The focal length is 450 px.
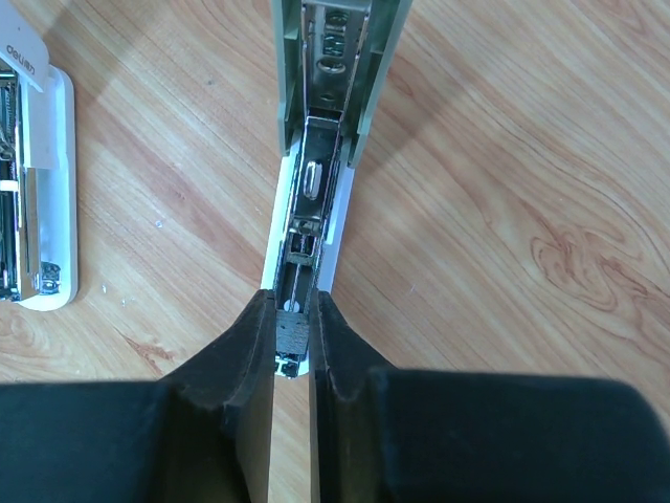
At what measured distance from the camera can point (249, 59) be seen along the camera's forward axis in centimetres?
18.3

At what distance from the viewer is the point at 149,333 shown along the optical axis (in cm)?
19.9

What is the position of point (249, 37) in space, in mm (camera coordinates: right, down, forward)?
(-35, -89, 182)

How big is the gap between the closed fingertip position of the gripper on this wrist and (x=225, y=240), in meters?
0.058

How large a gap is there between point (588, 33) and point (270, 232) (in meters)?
0.149

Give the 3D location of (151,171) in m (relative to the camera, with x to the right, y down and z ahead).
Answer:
(-0.080, -0.035, 0.189)

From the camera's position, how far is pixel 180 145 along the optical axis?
0.615 ft

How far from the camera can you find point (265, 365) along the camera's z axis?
0.100m

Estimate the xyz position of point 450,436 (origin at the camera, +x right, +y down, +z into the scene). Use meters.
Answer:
(0.008, 0.013, 0.032)

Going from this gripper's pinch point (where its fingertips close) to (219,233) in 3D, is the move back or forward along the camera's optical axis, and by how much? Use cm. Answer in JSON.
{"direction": "forward", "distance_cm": 4.5}

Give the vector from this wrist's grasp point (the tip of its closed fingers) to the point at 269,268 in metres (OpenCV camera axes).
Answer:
(-0.006, -0.010, 0.034)

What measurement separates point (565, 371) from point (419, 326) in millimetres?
67

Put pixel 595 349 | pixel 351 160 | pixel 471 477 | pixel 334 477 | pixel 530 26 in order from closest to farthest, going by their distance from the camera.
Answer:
pixel 471 477 < pixel 334 477 < pixel 351 160 < pixel 530 26 < pixel 595 349

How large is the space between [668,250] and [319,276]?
147 mm

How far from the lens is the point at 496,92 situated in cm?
18.8

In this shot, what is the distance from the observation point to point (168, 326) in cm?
19.9

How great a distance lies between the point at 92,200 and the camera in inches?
7.47

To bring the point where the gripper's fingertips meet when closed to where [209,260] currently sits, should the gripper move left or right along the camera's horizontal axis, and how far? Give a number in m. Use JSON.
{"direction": "left", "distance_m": 0.034}

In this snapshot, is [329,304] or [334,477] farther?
[329,304]

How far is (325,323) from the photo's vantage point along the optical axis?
0.361ft

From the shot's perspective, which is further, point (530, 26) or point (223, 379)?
point (530, 26)

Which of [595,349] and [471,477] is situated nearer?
[471,477]

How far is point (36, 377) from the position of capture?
7.92 inches

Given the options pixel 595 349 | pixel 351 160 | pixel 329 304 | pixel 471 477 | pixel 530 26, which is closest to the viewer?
pixel 471 477

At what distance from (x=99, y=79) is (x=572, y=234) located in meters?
0.211

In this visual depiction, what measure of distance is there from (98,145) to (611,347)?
24.0 centimetres
